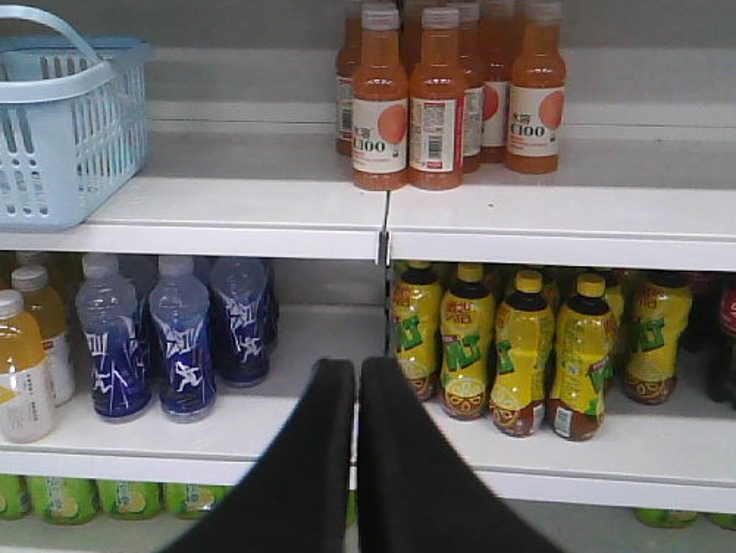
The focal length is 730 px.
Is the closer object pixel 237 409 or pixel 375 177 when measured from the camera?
pixel 375 177

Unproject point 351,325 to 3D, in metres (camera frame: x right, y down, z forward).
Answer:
(-0.023, 0.070, 1.037)

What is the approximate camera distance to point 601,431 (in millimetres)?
926

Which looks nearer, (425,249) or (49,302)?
(425,249)

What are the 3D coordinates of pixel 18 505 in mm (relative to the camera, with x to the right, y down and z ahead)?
(-466, 304, 989)

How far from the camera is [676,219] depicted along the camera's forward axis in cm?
75.9

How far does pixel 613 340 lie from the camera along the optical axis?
85.7 cm

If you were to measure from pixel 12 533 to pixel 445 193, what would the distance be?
2.402ft

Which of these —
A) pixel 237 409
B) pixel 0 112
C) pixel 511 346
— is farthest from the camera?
pixel 237 409

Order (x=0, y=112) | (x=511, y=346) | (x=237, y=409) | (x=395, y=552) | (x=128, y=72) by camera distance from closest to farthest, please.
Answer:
(x=395, y=552), (x=0, y=112), (x=128, y=72), (x=511, y=346), (x=237, y=409)

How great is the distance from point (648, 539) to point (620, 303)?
43.7 cm

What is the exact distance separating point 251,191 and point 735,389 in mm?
657

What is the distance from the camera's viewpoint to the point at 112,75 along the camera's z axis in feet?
2.325

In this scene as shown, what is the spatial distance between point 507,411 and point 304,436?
772 mm

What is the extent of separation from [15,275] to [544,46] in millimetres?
697

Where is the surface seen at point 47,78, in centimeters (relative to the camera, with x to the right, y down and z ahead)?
(-40.4, -25.0, 90.3)

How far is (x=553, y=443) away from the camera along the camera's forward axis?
906 millimetres

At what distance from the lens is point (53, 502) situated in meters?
0.965

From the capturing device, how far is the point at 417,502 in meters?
0.078

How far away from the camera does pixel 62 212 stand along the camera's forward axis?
667 mm

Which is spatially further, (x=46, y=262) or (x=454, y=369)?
(x=46, y=262)

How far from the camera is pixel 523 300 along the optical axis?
80.2 centimetres

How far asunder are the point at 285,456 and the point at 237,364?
83.7cm
